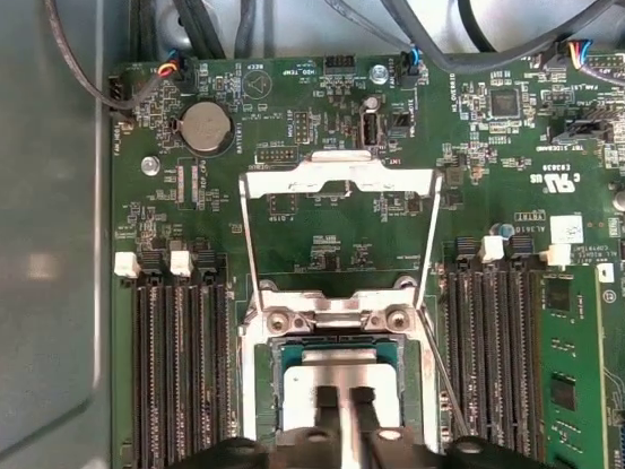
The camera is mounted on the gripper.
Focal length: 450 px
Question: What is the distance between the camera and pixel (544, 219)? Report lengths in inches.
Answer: 7.1

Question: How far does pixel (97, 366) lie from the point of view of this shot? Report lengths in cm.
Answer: 17.3

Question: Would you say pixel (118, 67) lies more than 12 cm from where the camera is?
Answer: Yep

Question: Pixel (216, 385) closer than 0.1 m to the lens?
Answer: Nope

